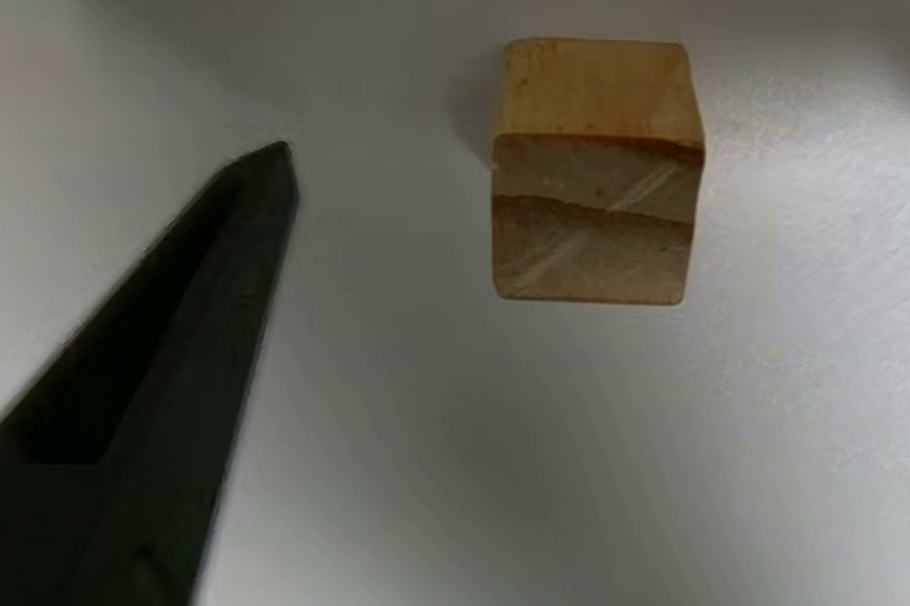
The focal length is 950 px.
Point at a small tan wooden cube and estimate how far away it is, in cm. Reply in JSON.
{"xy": [600, 147], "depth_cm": 10.4}
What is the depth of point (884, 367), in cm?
16.7
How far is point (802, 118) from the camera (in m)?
0.139
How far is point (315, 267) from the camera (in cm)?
15.6
